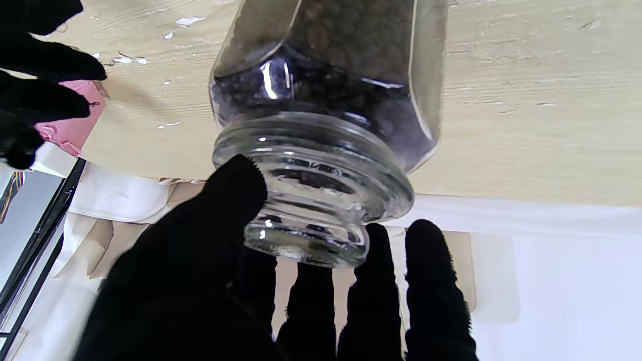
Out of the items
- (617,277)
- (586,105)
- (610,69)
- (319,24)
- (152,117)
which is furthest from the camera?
(152,117)

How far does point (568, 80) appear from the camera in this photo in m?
0.209

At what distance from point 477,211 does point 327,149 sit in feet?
1.336

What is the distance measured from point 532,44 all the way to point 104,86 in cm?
47.7

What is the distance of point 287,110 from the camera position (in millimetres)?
105

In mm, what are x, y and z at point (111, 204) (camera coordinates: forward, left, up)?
(887, 648, -61)

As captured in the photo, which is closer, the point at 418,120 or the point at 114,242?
the point at 418,120

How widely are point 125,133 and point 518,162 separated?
2.039 ft

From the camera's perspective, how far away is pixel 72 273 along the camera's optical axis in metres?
0.776

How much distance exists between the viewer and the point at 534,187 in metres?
0.364

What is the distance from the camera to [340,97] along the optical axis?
9.8 cm

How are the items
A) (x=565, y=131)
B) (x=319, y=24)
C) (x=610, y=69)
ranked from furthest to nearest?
(x=565, y=131), (x=610, y=69), (x=319, y=24)

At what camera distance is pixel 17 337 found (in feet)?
2.242

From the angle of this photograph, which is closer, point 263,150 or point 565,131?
point 263,150

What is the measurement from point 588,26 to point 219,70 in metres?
0.229

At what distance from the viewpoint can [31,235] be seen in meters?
2.024

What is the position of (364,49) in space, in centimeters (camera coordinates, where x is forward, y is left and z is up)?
(9.5, -1.9, 4.7)

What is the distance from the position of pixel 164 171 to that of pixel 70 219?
385mm

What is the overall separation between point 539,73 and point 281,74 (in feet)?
0.731

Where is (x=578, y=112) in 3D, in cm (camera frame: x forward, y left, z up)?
(23.4, -23.3, 6.4)

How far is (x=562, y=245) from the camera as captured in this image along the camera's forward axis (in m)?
0.356

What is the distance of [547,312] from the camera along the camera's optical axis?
328 millimetres

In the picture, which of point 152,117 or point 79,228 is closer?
point 152,117
